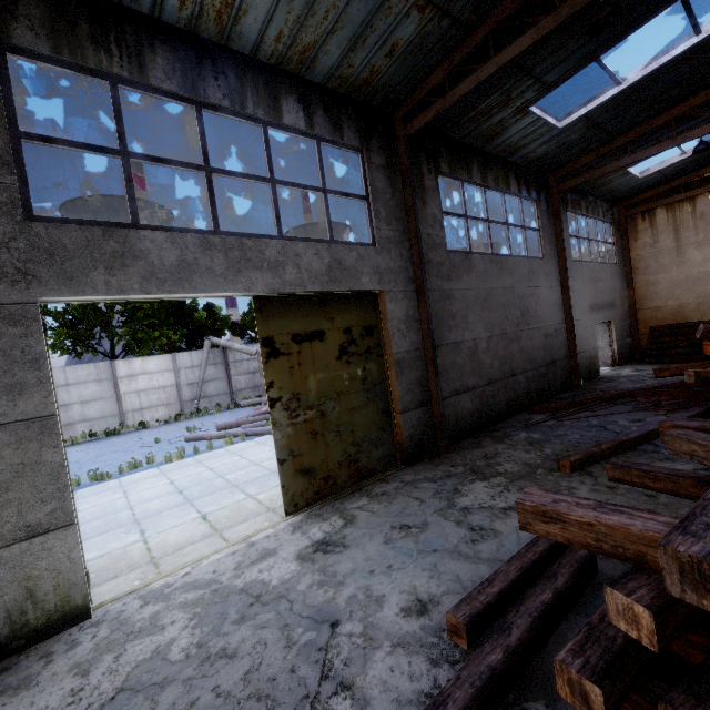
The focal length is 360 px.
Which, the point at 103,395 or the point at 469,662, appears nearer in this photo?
the point at 469,662

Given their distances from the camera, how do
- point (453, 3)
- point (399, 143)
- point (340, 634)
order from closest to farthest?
point (340, 634)
point (453, 3)
point (399, 143)

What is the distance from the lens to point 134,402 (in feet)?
62.6

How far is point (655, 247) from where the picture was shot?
1720 cm

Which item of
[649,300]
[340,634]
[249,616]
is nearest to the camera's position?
[340,634]

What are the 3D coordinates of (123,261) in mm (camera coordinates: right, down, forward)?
(-3075, -1246, 4719)

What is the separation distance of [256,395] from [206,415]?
3201 millimetres

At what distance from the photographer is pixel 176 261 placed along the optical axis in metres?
5.12

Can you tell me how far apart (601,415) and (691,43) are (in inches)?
341

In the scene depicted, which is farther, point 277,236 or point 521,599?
point 277,236

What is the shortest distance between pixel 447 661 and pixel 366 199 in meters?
7.48

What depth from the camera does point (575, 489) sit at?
18.9ft

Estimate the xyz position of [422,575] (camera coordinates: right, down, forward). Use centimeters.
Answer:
(80, 264, 425)

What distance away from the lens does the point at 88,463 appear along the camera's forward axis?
12.7m

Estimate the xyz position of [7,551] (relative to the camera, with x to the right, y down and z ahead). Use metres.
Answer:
(-3.82, 2.16, 3.90)

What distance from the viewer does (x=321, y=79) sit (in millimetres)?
6773

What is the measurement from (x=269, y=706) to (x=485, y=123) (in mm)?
11600

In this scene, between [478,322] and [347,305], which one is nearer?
[347,305]

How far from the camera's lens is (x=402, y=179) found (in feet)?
26.7

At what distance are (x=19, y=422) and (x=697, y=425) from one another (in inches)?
277

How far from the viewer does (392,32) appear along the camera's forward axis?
6117 millimetres

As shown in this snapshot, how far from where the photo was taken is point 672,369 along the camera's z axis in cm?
876

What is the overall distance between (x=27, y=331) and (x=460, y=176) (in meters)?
9.81
